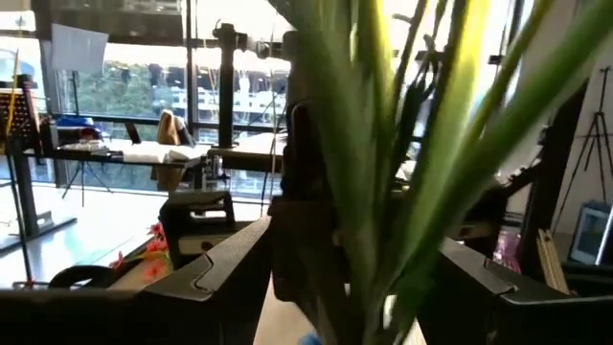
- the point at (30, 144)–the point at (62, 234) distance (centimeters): 101
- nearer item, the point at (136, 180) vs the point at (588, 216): point at (588, 216)
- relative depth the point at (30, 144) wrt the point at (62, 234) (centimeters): -68
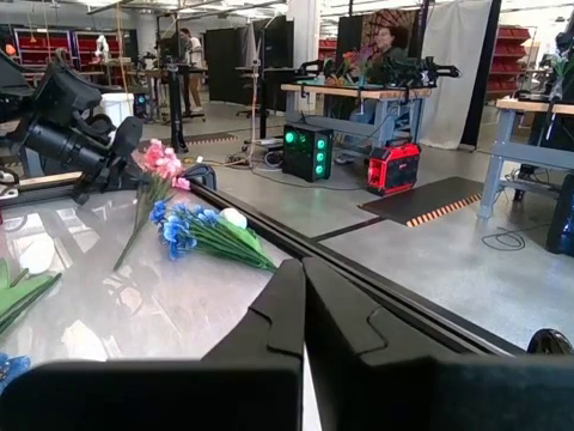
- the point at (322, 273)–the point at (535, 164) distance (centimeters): 307
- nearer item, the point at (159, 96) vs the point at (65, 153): point at (65, 153)
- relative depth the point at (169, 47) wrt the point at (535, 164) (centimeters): 227
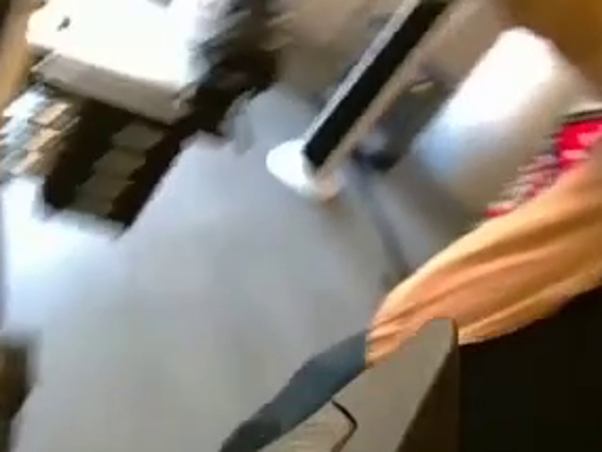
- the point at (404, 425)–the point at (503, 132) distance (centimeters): 344
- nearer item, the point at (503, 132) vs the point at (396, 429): point at (396, 429)
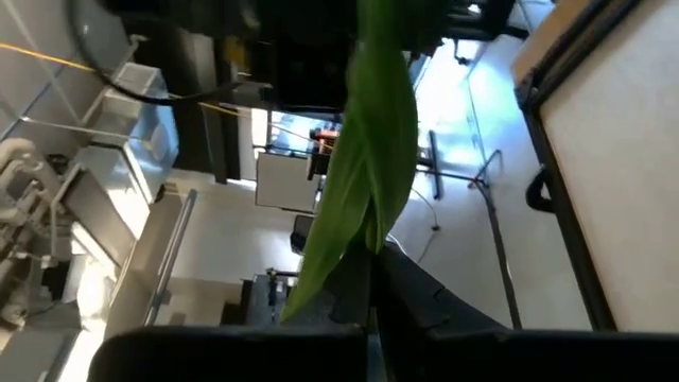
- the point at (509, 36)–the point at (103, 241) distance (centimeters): 390
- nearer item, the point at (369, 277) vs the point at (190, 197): point at (369, 277)
